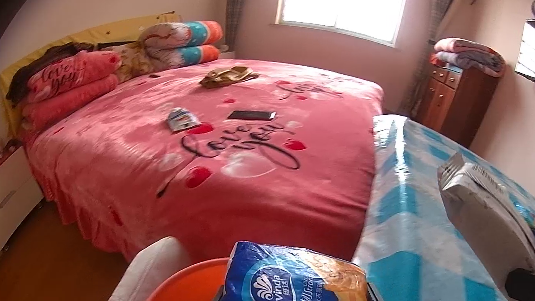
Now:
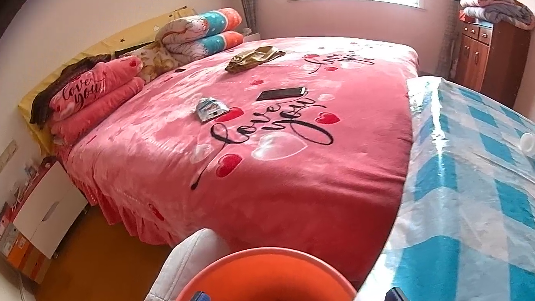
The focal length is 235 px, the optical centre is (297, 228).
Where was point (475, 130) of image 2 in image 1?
[434, 166]
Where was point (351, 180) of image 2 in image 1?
[316, 204]
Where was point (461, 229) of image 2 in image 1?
[421, 247]
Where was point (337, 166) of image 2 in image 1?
[303, 190]
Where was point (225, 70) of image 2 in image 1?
[199, 84]
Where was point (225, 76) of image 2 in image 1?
[199, 89]
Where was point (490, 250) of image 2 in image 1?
[446, 265]
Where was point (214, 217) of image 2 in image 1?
[178, 227]
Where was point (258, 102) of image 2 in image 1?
[228, 120]
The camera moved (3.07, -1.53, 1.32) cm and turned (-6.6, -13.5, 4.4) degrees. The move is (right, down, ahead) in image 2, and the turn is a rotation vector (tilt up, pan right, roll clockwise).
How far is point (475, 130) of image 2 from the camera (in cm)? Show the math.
Match in image 1: (434, 166)
Lens distortion: too large to triangulate
Depth ≈ 24.8 cm
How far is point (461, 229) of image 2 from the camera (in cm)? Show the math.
Match in image 1: (421, 247)
Lens distortion: too large to triangulate
Depth ≈ 15.6 cm
